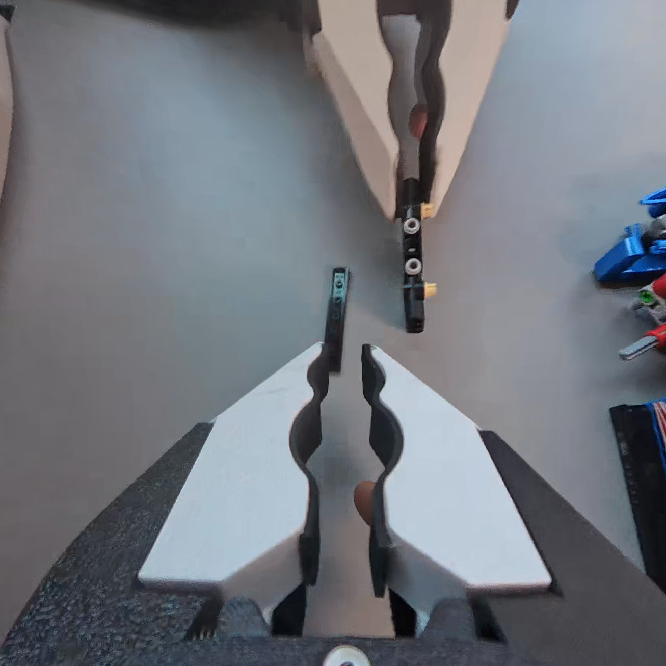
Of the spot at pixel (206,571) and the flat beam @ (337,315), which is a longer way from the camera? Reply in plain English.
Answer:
The flat beam @ (337,315) lies farther out.
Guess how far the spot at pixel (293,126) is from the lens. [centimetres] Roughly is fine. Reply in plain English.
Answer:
Roughly 22cm from the viewpoint.
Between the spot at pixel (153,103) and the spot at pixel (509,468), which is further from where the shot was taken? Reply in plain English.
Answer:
The spot at pixel (153,103), it's more distant.
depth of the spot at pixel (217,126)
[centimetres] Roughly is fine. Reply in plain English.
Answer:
Depth: 22cm.
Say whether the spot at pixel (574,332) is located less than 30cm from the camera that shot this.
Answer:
yep
